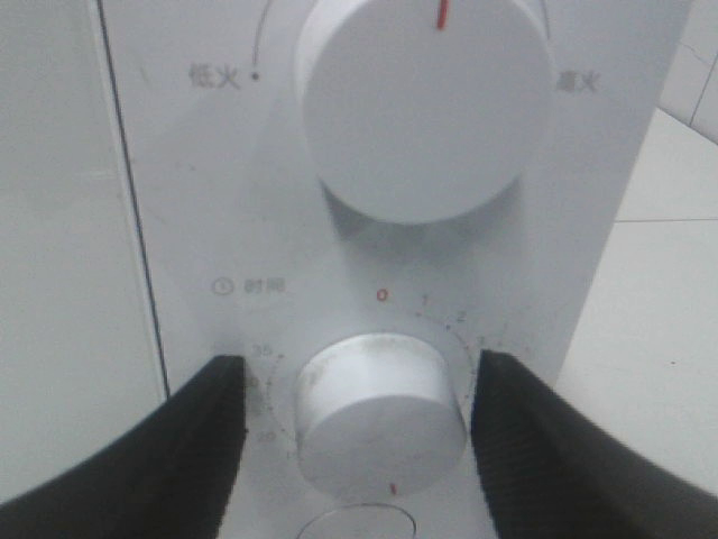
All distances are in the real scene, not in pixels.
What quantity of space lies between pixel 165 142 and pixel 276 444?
82 mm

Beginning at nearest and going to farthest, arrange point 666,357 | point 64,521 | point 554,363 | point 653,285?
1. point 64,521
2. point 554,363
3. point 666,357
4. point 653,285

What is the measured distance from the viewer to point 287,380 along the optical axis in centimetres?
13.1

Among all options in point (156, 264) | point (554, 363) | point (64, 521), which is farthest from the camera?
point (554, 363)

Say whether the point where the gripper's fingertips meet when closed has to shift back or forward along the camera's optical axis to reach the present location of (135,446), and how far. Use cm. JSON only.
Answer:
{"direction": "back", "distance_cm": 4.0}

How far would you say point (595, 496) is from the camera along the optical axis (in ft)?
0.223

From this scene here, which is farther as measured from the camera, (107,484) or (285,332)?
(285,332)

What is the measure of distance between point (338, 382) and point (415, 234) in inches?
1.40

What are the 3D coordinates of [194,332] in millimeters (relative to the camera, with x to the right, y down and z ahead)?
(-36, 19, 122)

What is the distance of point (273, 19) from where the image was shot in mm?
89

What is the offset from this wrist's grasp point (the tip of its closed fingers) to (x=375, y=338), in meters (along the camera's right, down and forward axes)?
(0.003, -0.011, 0.006)

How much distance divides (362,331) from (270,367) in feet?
0.075

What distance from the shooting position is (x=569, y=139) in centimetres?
11.0

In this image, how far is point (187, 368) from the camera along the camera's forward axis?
0.420 feet

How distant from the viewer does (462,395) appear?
14.4 centimetres

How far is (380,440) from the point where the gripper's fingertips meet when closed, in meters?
0.011

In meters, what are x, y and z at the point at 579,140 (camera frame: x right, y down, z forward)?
(0.043, -0.021, 0.110)

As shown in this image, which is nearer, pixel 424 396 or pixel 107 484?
pixel 107 484

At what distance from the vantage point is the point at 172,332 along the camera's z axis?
122 millimetres

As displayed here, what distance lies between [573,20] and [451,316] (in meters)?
0.066

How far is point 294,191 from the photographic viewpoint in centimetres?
10.6

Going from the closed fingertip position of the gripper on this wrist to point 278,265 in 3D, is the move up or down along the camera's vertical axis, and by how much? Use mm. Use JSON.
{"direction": "up", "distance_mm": 27}

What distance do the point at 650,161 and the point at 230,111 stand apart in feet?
1.891

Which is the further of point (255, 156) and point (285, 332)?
point (285, 332)

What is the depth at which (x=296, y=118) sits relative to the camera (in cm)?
9.8

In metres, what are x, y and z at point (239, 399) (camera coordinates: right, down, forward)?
(-0.024, 0.030, 0.112)
